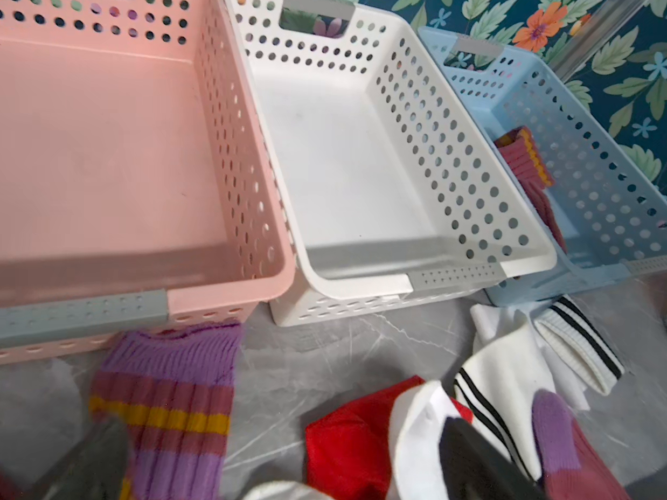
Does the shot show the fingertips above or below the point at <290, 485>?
Above
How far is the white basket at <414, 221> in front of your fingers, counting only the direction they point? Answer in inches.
10.2
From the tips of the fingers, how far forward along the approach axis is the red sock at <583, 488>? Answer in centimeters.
8.8
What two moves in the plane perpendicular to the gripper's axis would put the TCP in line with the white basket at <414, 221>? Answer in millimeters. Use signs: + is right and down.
(121, 64)
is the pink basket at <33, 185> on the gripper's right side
Nope
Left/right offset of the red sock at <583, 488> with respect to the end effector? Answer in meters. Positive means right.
0.207
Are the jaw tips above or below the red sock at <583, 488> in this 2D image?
Above
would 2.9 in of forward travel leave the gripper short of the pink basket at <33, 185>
Yep
